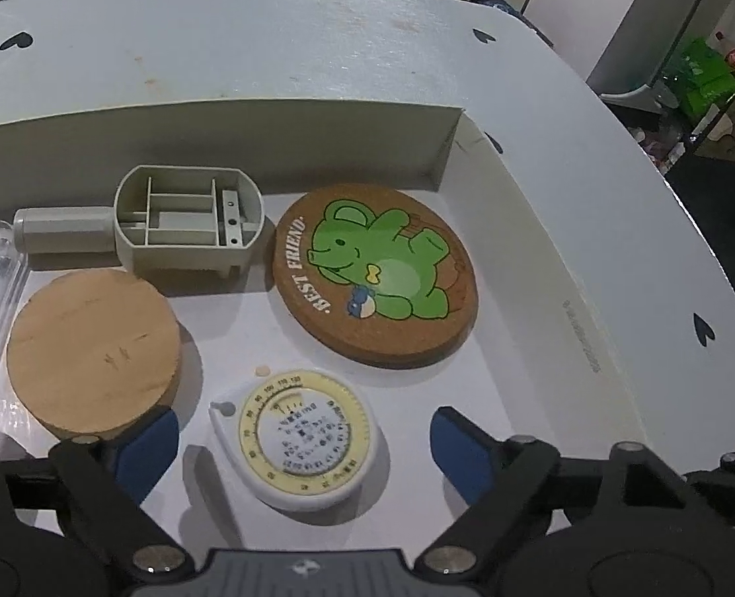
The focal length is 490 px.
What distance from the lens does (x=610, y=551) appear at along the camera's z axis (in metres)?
0.060

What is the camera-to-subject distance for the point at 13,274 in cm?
17.3

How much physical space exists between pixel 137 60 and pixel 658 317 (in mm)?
382

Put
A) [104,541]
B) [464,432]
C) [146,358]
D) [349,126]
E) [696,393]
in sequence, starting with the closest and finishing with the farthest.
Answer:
[104,541]
[464,432]
[146,358]
[349,126]
[696,393]

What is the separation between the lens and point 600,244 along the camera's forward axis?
0.988 ft

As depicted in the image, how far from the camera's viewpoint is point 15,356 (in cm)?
14.2

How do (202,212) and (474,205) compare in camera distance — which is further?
(474,205)

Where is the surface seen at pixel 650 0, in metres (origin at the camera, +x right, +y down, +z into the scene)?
(0.924, -0.915, 1.151)

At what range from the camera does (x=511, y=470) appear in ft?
0.294

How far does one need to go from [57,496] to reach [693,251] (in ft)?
1.428

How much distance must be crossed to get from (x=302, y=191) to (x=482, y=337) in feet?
0.375

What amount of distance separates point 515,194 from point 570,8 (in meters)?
1.642

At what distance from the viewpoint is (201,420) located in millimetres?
169

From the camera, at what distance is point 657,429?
23.4 cm

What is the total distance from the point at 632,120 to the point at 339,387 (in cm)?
166.0

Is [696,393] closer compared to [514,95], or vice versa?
[696,393]

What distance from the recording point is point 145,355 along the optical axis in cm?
15.9

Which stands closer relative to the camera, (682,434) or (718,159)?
(682,434)

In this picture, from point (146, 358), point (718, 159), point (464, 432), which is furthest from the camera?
point (718, 159)

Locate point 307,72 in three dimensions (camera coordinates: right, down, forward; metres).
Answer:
(-0.038, -0.155, 0.311)

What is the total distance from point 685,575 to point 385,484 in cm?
13.6

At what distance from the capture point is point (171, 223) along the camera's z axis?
0.645 ft

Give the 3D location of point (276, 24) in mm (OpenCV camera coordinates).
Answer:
(-66, -216, 340)
